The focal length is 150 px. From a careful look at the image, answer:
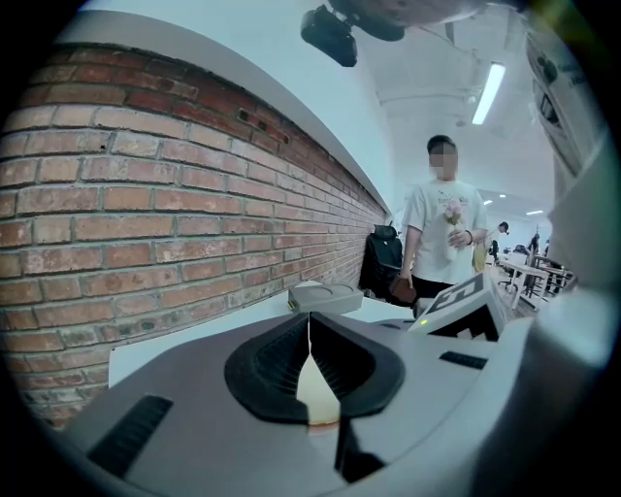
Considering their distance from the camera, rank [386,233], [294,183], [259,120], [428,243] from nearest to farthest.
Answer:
[259,120] → [294,183] → [428,243] → [386,233]

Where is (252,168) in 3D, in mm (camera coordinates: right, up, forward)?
(-180, 243, 404)

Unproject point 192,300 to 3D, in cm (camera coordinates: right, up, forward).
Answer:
(-30.9, -14.1, 30.8)

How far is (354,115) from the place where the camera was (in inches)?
26.24

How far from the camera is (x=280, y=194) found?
517mm

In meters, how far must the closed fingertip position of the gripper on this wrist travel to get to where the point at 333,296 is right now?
0.367

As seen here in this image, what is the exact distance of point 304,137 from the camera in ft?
1.828

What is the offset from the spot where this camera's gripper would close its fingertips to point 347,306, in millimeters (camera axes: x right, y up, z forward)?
(116, -148, 352)

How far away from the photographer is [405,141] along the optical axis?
2.402 m

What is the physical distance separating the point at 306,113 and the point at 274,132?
13.0 cm

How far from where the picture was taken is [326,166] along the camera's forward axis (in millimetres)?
738

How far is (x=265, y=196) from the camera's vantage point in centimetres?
46.2

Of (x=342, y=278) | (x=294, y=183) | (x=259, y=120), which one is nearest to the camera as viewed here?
(x=259, y=120)

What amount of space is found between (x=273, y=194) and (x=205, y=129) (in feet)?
0.944

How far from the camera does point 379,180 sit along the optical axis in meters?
1.317

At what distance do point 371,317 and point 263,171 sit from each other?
1.980ft

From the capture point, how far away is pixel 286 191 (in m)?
0.539

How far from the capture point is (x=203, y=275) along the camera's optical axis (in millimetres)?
330

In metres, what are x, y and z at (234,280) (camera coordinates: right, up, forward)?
(-0.234, -0.103, 0.410)

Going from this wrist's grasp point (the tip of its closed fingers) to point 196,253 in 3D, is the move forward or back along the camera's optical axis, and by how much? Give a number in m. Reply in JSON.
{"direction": "forward", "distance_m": 0.201}

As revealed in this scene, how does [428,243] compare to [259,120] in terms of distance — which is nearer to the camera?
[259,120]

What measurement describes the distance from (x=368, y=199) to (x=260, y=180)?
4.485 ft

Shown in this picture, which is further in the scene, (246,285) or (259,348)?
(246,285)

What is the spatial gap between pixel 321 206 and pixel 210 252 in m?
0.574

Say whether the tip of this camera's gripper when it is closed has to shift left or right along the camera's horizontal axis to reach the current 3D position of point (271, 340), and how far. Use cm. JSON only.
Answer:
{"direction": "left", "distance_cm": 3.0}

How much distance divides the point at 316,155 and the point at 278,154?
0.852ft

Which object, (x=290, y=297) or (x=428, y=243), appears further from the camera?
(x=428, y=243)
